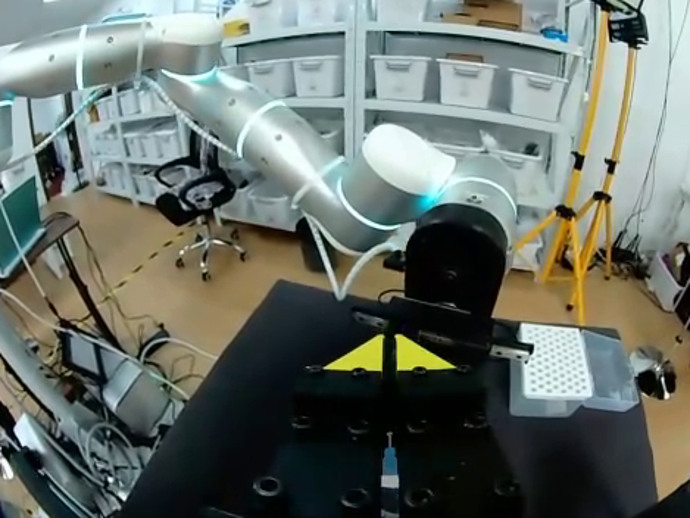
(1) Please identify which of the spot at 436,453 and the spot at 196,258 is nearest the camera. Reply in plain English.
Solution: Looking at the spot at 436,453 and the spot at 196,258, the camera sits closer to the spot at 436,453.
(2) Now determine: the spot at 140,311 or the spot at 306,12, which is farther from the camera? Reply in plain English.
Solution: Between the spot at 140,311 and the spot at 306,12, the greater distance from the camera belongs to the spot at 140,311.
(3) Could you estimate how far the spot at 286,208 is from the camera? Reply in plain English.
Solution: The distance between the lens and the spot at 286,208 is 6.5 feet.
